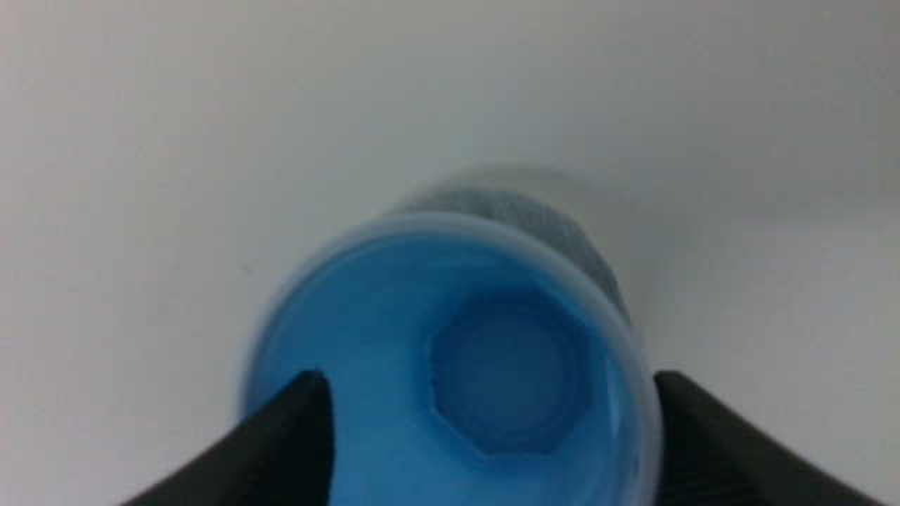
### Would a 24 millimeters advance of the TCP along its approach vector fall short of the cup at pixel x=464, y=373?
yes

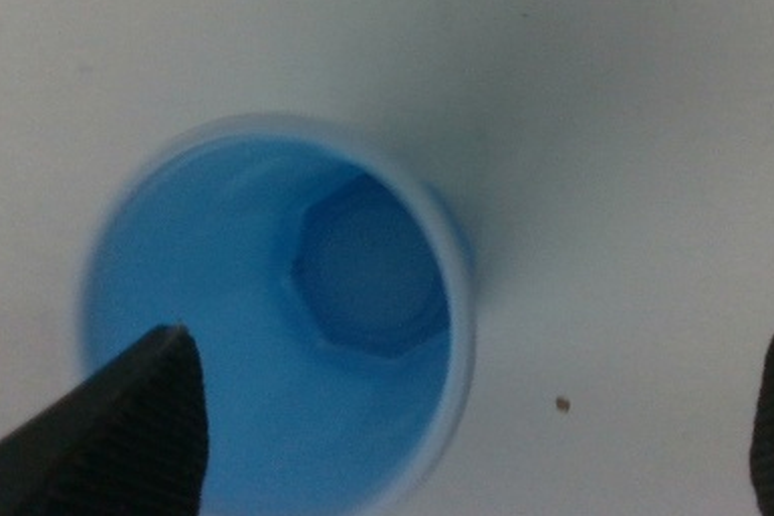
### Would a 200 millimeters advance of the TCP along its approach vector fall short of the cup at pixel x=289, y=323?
no

